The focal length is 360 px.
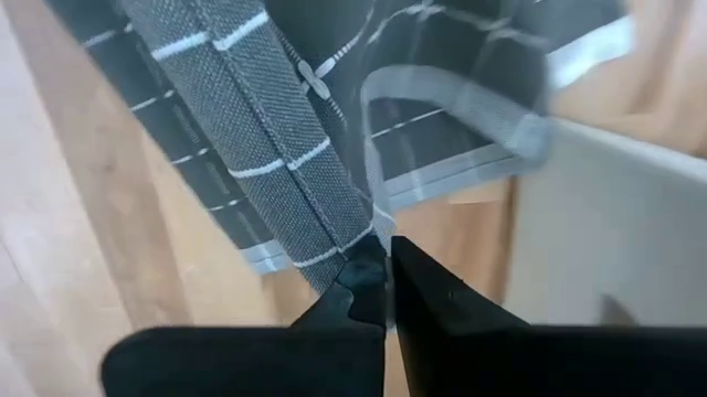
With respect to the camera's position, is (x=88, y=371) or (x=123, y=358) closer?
(x=123, y=358)

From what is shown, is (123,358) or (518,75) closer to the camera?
(123,358)

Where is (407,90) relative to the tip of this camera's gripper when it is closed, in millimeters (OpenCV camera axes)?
(20, -77, 89)

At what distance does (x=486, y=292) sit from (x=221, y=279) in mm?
198

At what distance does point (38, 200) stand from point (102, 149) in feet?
0.17

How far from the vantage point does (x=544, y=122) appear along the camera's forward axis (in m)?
0.21

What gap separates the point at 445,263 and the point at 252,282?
138 mm

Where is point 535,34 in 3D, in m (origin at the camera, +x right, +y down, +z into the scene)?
(0.096, -0.085, 0.186)

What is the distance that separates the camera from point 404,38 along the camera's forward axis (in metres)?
0.18

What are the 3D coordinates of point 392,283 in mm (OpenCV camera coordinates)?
(11, 23, 93)

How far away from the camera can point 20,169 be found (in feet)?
0.63

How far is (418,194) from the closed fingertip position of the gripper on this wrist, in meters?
0.13

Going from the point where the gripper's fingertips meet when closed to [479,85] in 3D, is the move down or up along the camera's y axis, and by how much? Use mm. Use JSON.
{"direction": "up", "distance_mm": 80}

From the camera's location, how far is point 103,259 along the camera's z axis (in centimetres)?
22.5

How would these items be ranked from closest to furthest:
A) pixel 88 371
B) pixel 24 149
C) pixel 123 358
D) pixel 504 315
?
pixel 123 358
pixel 504 315
pixel 24 149
pixel 88 371

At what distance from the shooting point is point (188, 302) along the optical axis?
0.24 metres

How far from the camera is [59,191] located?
0.20m

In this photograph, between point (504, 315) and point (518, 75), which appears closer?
point (504, 315)

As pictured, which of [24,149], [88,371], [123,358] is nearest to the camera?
[123,358]

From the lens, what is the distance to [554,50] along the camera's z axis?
19.2 cm

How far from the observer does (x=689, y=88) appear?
0.21 m

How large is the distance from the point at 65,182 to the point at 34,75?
0.06 m

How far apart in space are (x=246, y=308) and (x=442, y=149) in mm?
173

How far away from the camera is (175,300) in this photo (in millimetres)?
243

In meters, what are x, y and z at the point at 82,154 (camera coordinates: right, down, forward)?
(-0.147, -0.023, 0.194)

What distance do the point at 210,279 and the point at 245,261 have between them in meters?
0.03

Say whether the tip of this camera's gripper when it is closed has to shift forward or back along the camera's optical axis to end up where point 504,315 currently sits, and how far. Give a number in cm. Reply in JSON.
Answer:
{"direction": "back", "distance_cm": 4.5}
